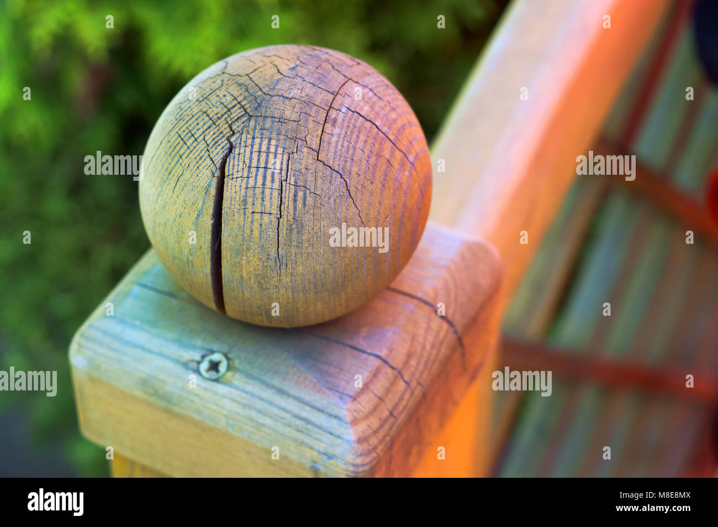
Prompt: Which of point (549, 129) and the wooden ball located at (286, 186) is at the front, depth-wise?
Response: wooden ball located at (286, 186)

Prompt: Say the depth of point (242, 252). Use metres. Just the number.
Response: 0.317

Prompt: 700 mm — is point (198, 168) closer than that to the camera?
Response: Yes.

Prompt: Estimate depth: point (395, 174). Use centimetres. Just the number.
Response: 32.3

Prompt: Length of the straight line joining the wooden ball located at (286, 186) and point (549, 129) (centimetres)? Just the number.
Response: 18.5

